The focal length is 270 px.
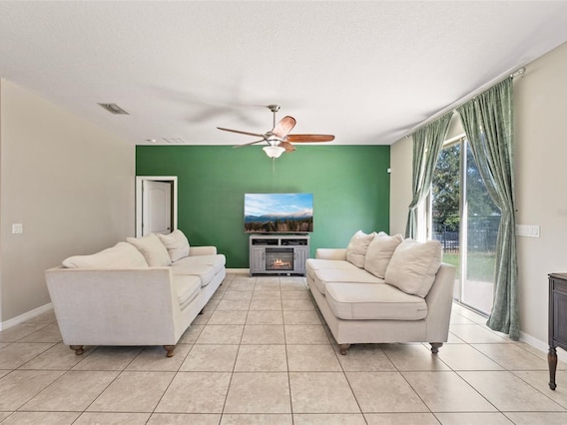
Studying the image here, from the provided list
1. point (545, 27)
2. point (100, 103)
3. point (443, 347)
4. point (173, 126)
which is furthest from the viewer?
point (173, 126)

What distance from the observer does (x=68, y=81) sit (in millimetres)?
2822

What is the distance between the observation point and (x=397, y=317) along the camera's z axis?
94.9 inches

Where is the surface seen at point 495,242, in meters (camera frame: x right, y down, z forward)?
(2.40, 0.35, 3.16)

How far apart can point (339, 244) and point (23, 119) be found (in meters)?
5.34

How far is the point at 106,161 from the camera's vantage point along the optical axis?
182 inches

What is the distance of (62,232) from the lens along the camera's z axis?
361cm

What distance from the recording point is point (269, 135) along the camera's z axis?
3.26 metres

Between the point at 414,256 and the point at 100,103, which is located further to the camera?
the point at 100,103

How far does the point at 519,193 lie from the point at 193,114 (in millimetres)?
3963

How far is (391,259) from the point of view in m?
2.94

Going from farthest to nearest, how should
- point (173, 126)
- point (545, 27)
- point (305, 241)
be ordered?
point (305, 241) → point (173, 126) → point (545, 27)

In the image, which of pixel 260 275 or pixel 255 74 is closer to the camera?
pixel 255 74

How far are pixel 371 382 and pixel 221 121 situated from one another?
3.73 metres

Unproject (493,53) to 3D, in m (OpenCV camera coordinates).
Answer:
(1.82, -1.39, 2.42)

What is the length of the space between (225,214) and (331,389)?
14.0ft

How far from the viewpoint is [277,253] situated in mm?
5323

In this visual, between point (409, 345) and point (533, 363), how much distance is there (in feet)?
3.01

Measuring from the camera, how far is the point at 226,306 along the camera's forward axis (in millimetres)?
3612

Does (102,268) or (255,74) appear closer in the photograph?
(102,268)

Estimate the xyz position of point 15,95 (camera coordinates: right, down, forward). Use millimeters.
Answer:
(-3056, -1334, 2946)

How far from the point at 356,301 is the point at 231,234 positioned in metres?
3.75

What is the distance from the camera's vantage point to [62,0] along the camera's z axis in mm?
1744
